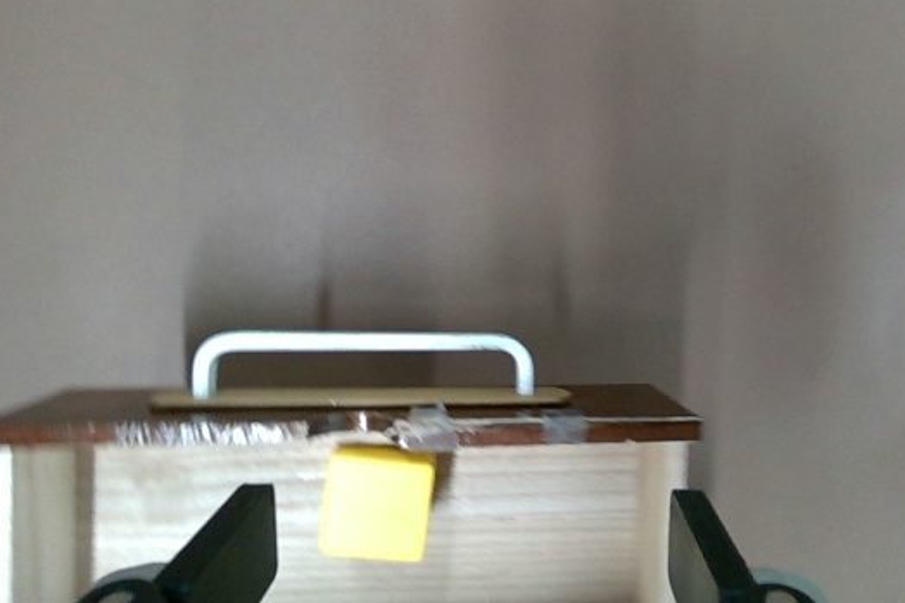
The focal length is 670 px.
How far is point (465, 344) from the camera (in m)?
0.343
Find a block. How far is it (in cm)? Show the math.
Pixel: (377, 503)
Edges: (371, 558), (384, 446)
Size in the image = sqrt((384 - 371)^2 + (558 - 446)^2) = 113 px
Real size: about 5.5 cm
Depth = focal length * real size / size in the image = 670 * 5.5 / 113 = 32.6 cm
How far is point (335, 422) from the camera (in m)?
0.306
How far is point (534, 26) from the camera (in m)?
0.480
